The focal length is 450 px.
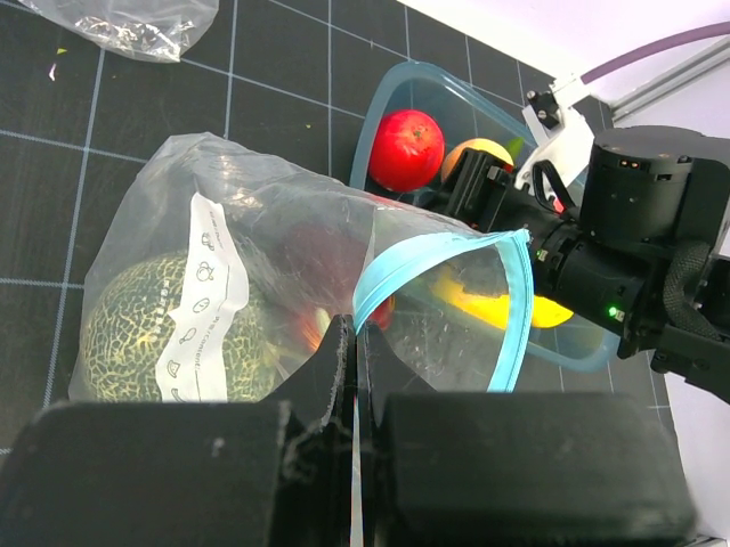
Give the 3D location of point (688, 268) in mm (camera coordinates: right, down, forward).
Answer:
(162, -4, 223)

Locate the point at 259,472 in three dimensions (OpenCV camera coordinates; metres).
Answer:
(-0.008, 0.015, 0.033)

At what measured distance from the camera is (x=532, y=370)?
52.8 centimetres

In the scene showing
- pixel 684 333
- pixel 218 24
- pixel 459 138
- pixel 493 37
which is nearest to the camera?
pixel 684 333

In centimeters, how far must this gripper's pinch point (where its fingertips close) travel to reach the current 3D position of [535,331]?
45.1

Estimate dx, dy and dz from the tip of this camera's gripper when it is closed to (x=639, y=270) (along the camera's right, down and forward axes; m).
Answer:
(0.156, -0.021, 0.099)

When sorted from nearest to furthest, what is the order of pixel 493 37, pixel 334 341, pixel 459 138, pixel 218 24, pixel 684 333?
pixel 334 341 → pixel 684 333 → pixel 218 24 → pixel 459 138 → pixel 493 37

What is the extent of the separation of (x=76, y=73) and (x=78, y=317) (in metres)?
0.20

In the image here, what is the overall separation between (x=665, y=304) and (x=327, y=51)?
41.8 centimetres

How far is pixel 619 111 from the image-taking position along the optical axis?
2.681ft

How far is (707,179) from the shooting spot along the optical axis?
209mm

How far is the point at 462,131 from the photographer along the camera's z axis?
1.594 feet

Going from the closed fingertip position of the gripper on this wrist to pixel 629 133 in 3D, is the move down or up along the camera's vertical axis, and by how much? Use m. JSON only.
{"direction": "up", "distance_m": 0.095}

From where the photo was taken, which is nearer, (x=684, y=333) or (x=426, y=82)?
(x=684, y=333)

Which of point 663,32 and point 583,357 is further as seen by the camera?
point 663,32

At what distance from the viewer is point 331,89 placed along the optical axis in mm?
479

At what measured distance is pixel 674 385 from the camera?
2.239ft

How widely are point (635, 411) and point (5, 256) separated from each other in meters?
0.38

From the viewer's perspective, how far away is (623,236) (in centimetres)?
23.8

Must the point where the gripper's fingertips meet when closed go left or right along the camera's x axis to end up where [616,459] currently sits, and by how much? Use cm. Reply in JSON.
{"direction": "right", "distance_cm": 2.1}

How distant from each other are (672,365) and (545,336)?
327mm

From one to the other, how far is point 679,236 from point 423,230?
0.17 meters

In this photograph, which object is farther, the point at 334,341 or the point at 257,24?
the point at 257,24

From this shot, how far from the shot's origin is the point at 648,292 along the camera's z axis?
244mm

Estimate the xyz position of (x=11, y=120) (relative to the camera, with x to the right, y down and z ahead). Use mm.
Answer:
(-256, -113, 320)

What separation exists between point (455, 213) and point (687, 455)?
65.7 cm

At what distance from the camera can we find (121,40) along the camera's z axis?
357 mm
